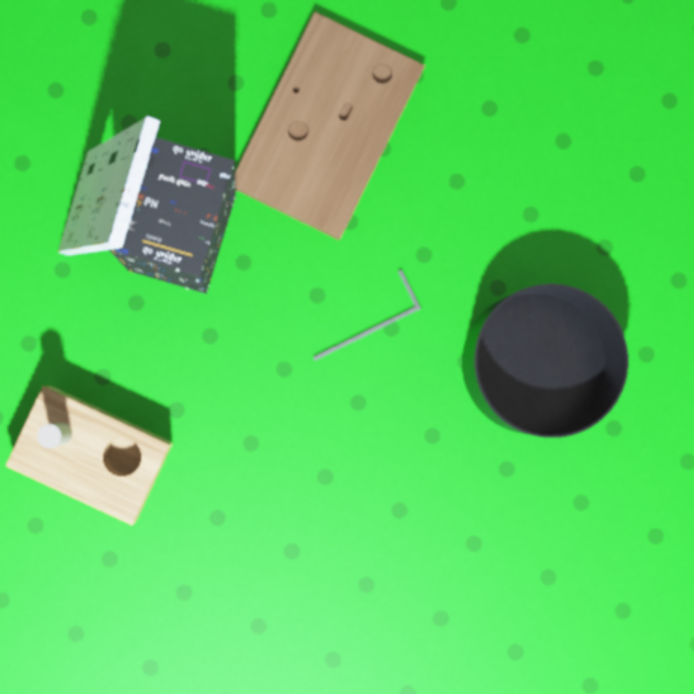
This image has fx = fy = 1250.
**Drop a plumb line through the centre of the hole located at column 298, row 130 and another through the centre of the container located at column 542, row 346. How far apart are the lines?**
about 0.233 metres

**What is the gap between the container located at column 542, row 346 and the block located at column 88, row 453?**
about 0.209 metres

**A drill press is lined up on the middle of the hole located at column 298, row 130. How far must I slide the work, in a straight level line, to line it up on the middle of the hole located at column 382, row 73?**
about 0.072 metres

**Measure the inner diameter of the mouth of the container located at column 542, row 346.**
about 0.099 metres

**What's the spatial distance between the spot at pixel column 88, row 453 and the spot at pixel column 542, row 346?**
about 0.324 metres

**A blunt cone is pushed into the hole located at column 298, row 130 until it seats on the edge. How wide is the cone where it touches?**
about 0.015 metres

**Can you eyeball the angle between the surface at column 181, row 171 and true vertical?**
about 90 degrees

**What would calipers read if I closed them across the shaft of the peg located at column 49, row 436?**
about 0.015 metres

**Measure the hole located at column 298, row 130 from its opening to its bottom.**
about 0.005 metres

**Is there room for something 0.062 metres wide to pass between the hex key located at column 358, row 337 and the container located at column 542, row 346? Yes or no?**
no

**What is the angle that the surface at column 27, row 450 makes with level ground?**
about 0 degrees

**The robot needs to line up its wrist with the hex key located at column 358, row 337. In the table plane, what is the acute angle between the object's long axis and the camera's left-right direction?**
about 26 degrees

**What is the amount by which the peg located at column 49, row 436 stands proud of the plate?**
about 0.054 metres

